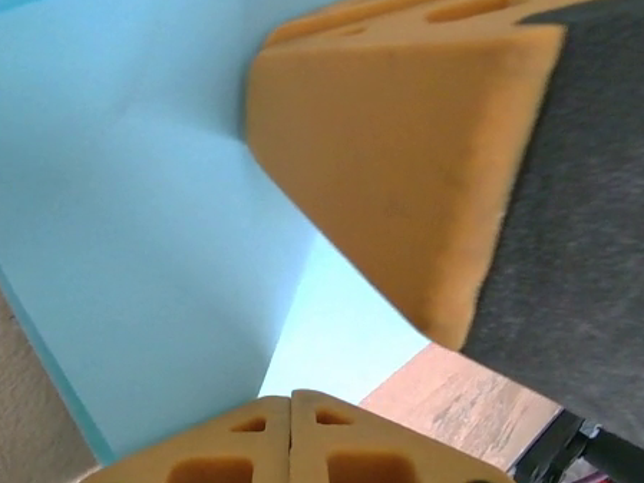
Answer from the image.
more distant of point (317, 184) / point (360, 301) - point (360, 301)
more distant of point (6, 346) / point (287, 360) - point (287, 360)
point (419, 222) z distance from camera - 0.06 metres
depth at point (139, 122) - 0.07 metres
